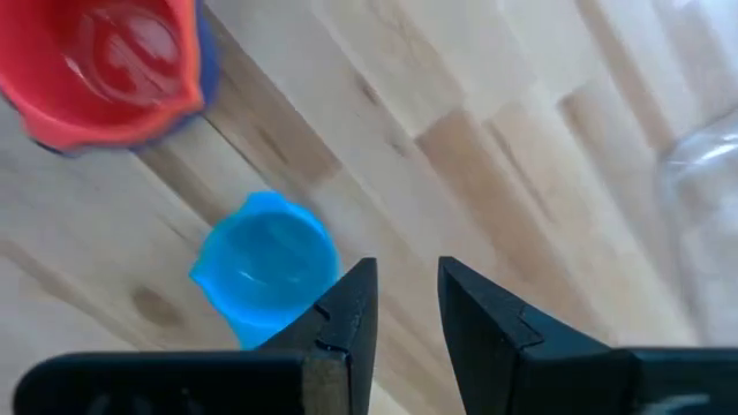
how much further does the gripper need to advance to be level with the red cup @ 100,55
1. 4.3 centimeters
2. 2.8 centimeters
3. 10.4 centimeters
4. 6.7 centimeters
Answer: 3
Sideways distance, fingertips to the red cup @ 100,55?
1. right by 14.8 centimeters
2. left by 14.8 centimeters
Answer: 2
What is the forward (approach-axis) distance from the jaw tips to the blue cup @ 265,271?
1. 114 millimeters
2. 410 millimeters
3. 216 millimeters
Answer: 1
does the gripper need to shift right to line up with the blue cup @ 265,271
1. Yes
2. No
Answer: 2
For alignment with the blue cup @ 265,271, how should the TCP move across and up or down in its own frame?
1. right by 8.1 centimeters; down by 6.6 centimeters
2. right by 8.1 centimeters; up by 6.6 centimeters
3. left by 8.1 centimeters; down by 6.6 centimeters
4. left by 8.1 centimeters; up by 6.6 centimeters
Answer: 3
